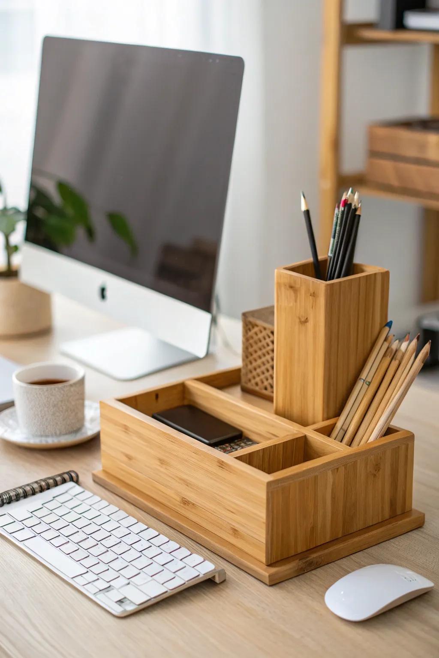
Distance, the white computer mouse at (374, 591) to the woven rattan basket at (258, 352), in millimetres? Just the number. 406
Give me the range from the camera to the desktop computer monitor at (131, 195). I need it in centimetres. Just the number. 155.8
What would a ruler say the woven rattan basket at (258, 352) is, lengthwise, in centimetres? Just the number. 9.9
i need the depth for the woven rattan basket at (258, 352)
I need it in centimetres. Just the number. 144.1
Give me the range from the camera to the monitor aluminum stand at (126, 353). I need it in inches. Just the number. 65.8
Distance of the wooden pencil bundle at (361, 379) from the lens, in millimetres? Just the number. 1237
